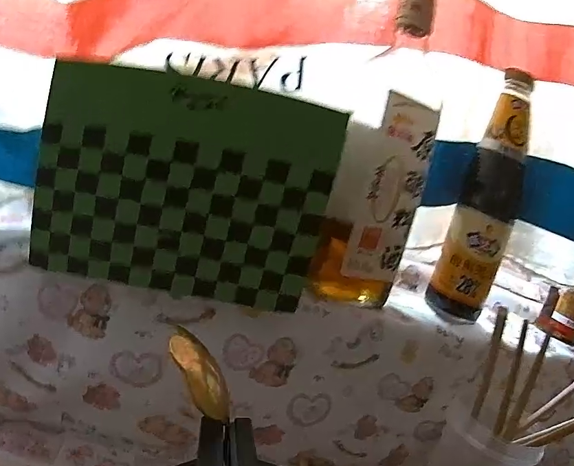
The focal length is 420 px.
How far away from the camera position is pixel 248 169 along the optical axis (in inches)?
9.39

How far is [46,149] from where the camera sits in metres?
0.212

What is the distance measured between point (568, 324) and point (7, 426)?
1.895 ft

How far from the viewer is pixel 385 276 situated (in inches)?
12.68

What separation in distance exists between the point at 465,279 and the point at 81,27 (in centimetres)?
38.4

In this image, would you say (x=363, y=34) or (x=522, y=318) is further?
(x=522, y=318)

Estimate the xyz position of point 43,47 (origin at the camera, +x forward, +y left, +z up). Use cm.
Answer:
(26.8, 17.7, 15.7)

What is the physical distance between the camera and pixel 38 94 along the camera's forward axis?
0.271m

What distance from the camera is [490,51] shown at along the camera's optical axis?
1.115ft

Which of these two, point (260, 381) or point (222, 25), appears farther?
point (222, 25)

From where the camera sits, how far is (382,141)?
0.938ft

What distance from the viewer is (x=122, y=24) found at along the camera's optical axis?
0.281 m

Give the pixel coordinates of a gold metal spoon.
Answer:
(199, 378)

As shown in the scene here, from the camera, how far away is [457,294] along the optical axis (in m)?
0.364

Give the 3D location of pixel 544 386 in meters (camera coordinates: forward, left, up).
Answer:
(0.362, -0.276, -0.140)

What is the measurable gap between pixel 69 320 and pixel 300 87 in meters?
0.253

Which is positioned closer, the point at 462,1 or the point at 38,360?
the point at 38,360

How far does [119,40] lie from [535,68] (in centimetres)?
37.0
